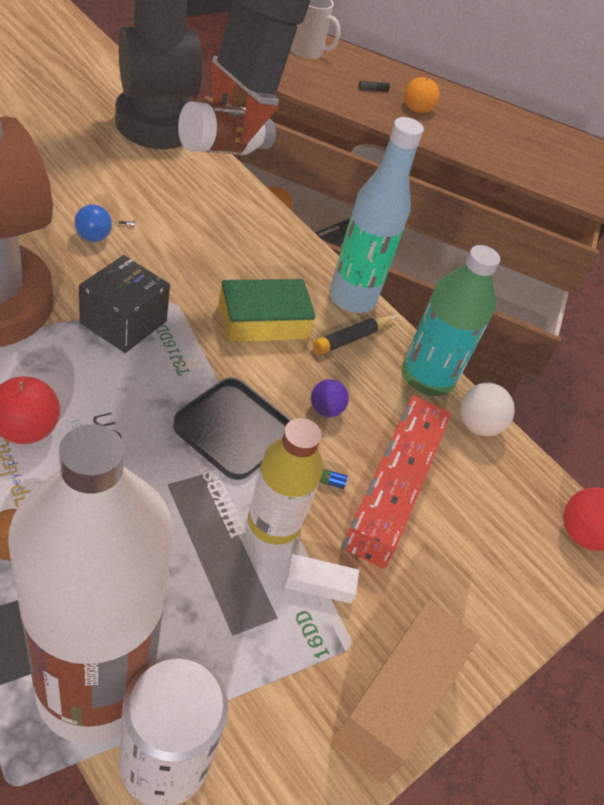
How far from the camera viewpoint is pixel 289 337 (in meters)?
0.887

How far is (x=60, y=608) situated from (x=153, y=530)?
0.203ft

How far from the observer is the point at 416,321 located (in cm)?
156.9

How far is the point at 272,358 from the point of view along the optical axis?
86.9 centimetres

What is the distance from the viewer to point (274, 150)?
61.97 inches

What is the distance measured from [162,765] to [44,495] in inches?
7.79

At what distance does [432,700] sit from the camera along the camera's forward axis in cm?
59.1

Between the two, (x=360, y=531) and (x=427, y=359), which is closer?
(x=360, y=531)

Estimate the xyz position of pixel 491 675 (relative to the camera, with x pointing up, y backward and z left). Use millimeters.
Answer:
(-235, -681, -163)

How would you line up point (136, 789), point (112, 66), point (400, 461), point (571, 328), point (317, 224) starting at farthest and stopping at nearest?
point (571, 328) → point (317, 224) → point (112, 66) → point (400, 461) → point (136, 789)

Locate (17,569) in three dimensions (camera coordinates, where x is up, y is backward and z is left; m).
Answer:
(-0.088, -0.414, 0.149)

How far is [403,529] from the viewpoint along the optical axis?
713 mm

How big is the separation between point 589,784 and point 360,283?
108.6 cm

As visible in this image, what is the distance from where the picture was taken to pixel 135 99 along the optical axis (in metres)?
1.055

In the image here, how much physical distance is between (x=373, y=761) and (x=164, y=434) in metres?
0.354

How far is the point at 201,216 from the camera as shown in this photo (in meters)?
1.002

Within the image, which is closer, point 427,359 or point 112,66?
point 427,359
